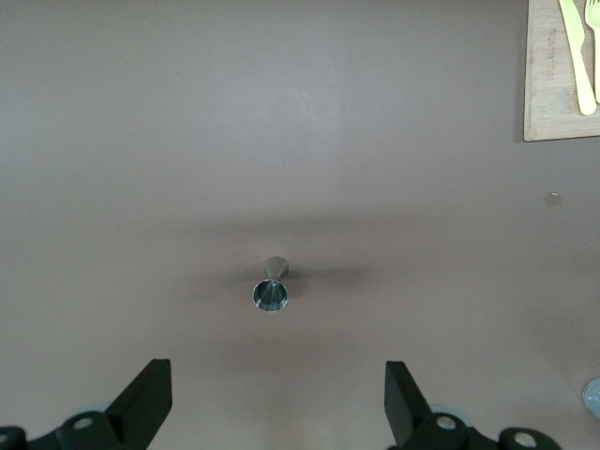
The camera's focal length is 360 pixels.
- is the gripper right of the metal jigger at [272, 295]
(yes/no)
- yes
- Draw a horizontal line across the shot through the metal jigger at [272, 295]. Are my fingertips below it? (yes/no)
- yes
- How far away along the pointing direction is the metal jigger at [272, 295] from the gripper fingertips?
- roughly 13.1 inches
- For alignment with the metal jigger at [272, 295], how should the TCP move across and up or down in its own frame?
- left: 1.3 inches and down: 2.3 inches
